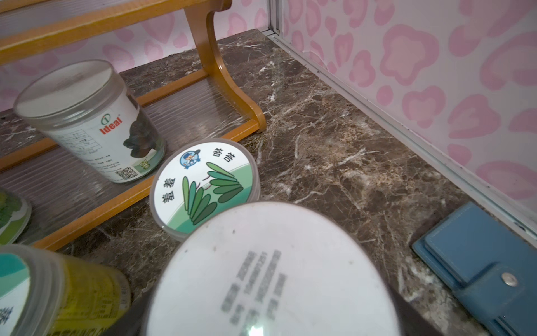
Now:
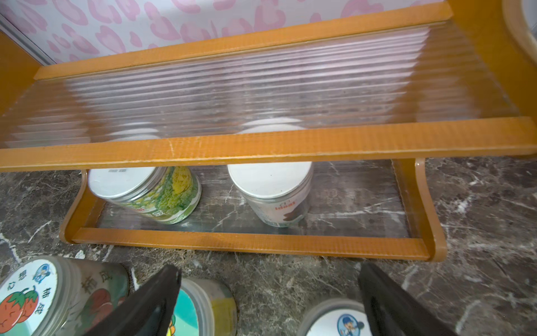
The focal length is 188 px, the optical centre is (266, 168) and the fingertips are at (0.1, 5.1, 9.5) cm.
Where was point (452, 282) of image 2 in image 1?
[283, 135]
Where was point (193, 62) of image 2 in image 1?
out of view
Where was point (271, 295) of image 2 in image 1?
[160, 236]
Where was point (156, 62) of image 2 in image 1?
out of view
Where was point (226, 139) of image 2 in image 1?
out of view
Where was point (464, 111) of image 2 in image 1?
out of view
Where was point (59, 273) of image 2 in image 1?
out of view
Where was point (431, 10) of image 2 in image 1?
out of view
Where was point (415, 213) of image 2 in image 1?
[241, 108]
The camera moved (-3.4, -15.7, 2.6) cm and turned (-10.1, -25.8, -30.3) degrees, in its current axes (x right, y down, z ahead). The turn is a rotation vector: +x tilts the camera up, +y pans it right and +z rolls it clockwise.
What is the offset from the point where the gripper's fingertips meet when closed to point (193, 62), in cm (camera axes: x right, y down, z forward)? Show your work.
In image 1: out of view, so can't triangulate
Estimated depth ≈ 20.4 cm
Right of the camera ≈ -7.9 cm
Down from the camera ≈ -10.8 cm
From the fingertips = (right, down, depth) − fingertips = (-7.9, -10.8, 20.4) − (0.1, 5.1, 9.5) = (-8.0, -15.9, 10.9) cm
Between the fingers? no
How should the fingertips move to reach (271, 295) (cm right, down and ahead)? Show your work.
In image 1: (160, 236)
Lens distortion: small
Without the rotation = (160, 236) rotated by (10.1, 25.8, 30.3) degrees = (244, 163)
Parallax in y = 163 − 295 = -132 px
Pixels from centre = 163 − 168 = -5 px
Depth = (focal length × move down − pixels from centre × move ahead) / parallax = (188 × (-15.7) − (-5) × 2.6) / (-132) = (-2951.6 − (-13)) / (-132) = -2938.6 / (-132) = 22.3 cm
Right of the camera ≈ 0.6 cm
Down from the camera ≈ 14.1 cm
From the fingertips = (right, down, depth) − fingertips = (0.6, 14.1, 22.3) − (0.1, 5.1, 9.5) = (0.5, 9.0, 12.8) cm
Between the fingers? no
